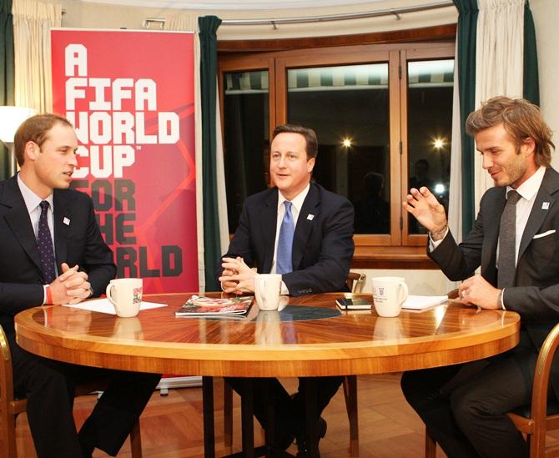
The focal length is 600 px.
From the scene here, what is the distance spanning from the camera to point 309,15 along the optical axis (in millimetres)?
4270

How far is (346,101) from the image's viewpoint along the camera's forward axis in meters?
4.50

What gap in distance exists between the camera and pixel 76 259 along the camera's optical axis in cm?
243

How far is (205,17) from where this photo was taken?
411cm

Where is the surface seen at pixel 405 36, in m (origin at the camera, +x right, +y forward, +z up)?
(0.86, 4.09, 1.31)

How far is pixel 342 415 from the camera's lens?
3.16 meters

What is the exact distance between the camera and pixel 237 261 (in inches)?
81.9

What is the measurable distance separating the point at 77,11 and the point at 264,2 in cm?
131

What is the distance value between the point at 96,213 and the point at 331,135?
1.86m

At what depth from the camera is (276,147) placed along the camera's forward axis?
105 inches

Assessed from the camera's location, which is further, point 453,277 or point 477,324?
point 453,277

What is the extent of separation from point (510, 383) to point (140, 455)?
4.30ft

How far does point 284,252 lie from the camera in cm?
250

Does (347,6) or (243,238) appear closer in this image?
(243,238)

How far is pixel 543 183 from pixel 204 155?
8.66 feet

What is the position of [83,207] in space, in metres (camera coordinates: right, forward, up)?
(-0.82, 2.52, 0.09)

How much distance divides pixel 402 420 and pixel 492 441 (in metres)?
1.49

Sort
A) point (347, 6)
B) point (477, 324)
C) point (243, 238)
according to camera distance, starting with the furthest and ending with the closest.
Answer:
point (347, 6), point (243, 238), point (477, 324)

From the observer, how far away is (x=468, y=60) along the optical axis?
3752 millimetres

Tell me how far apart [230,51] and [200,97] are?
0.48 m

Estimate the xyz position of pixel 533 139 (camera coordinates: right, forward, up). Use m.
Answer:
(0.83, 1.97, 0.29)

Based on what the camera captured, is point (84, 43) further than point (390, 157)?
No

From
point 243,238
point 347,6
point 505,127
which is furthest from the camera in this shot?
point 347,6
